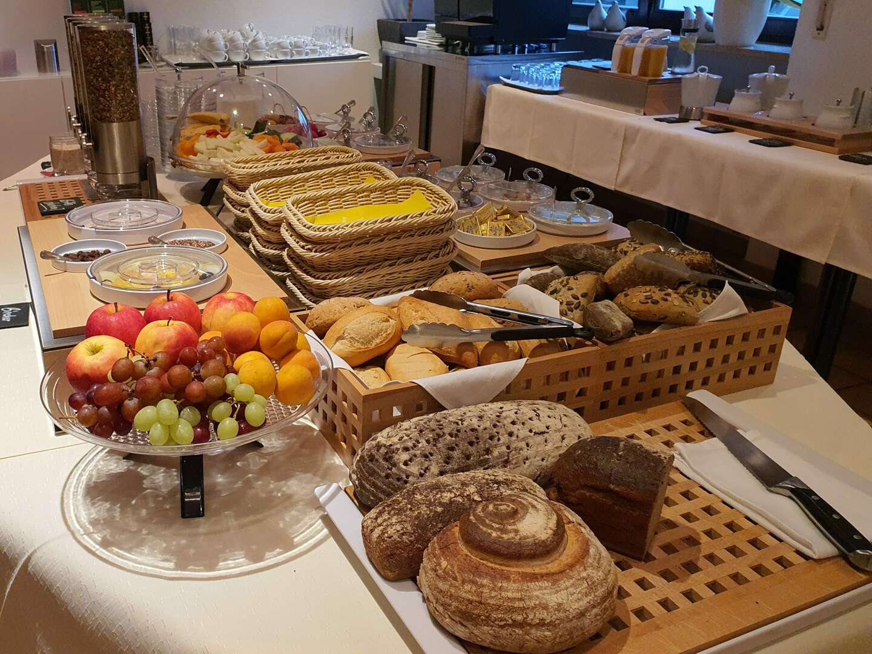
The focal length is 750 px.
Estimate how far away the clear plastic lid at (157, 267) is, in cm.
119.4
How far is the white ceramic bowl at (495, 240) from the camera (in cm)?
141.1
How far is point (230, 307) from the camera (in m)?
0.93
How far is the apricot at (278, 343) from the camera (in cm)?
85.0
